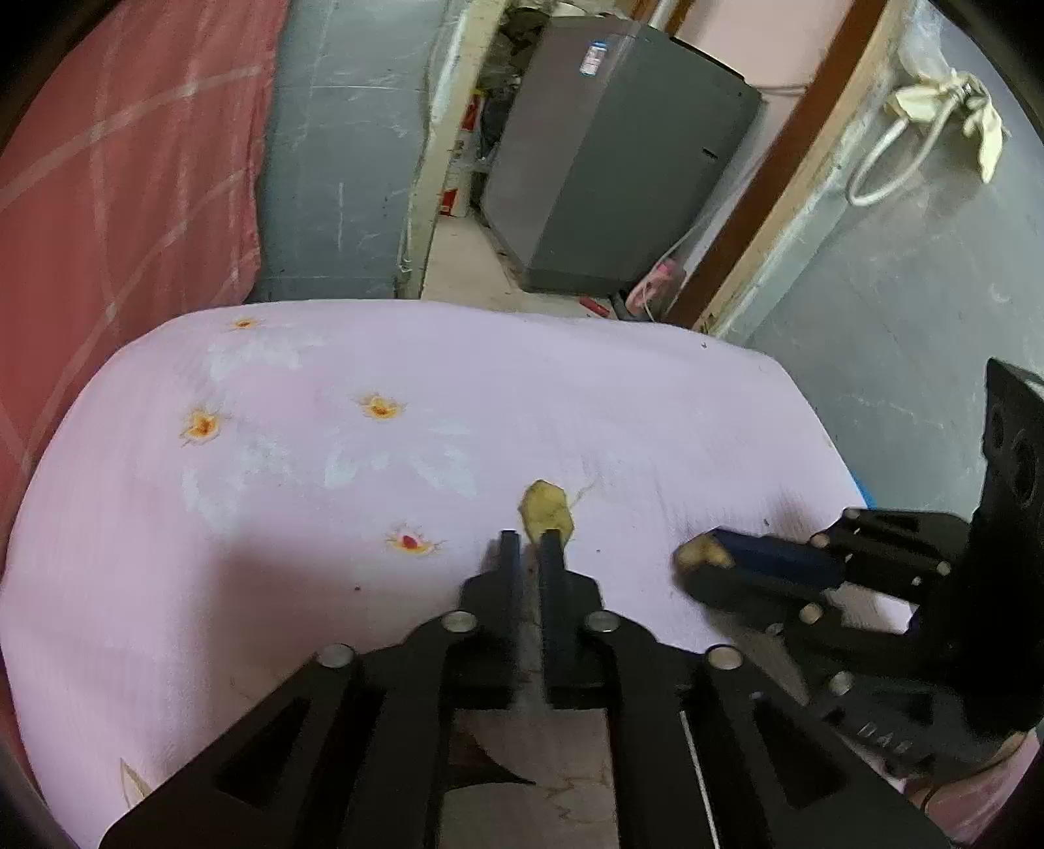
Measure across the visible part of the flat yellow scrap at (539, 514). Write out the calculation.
Physical span ≈ 1.8 cm
Edge pixels: (520, 518), (571, 510)
Apparent span = √((571 - 520)² + (518 - 510)²) = 52 px
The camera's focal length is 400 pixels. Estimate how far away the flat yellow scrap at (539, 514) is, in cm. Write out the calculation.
Distance from the camera = focal length · physical span / apparent span = 400 · 1.8 / 52 = 13.8 cm
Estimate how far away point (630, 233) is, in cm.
101.2
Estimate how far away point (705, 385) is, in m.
0.204
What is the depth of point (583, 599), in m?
0.092
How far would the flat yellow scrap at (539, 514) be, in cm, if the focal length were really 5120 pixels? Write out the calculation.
Distance from the camera = focal length · physical span / apparent span = 5120 · 1.8 / 52 = 177.2 cm
